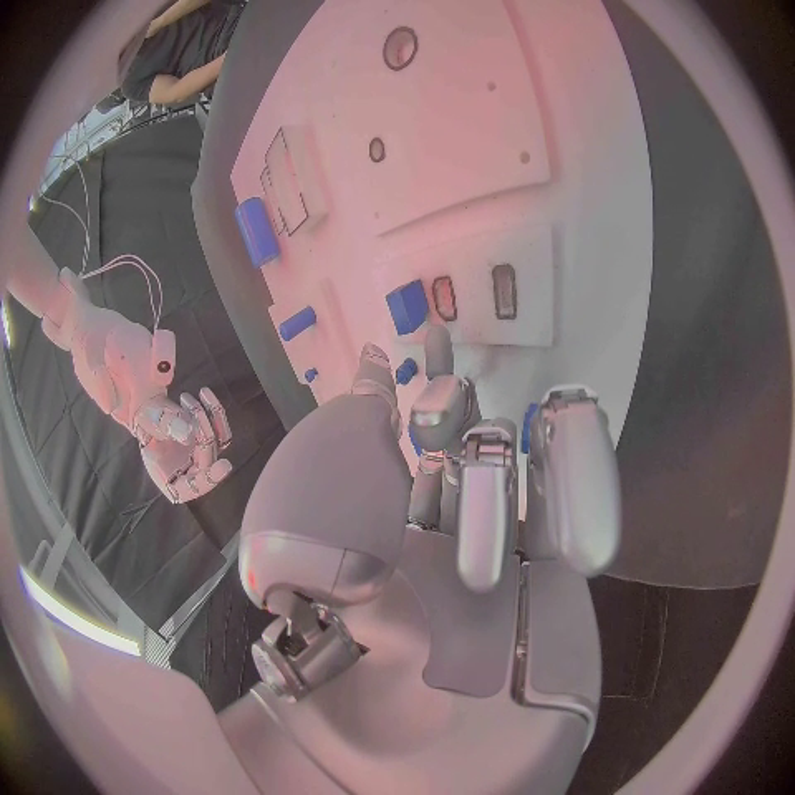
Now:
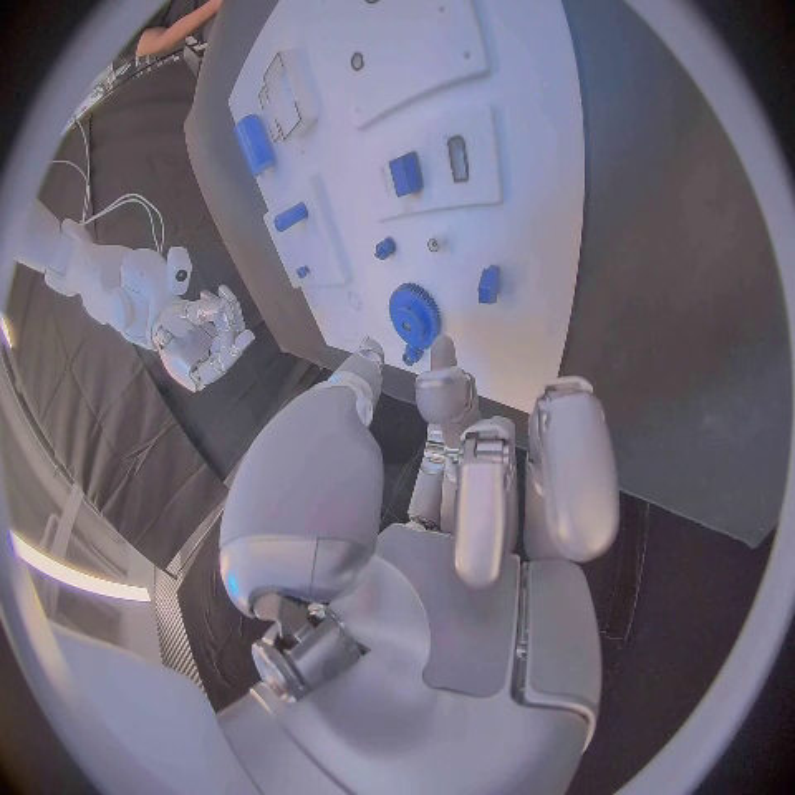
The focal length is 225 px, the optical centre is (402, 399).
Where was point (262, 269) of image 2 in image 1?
[268, 355]
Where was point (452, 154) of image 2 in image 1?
[498, 286]
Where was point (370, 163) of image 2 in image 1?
[390, 278]
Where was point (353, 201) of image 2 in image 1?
[369, 316]
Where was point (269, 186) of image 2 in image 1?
[274, 279]
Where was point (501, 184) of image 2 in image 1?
[554, 325]
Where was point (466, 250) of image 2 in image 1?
[504, 390]
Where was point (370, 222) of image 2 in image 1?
[388, 343]
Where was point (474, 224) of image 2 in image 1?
[516, 364]
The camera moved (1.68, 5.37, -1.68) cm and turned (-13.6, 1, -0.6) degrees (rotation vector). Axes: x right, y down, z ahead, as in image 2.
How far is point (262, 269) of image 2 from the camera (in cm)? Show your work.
In image 1: (268, 355)
Lens distortion: too large to triangulate
Estimated depth ≈ 41.0 cm
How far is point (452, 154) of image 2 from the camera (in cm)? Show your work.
In image 1: (498, 286)
Lens distortion: too large to triangulate
Estimated depth ≈ 10.9 cm
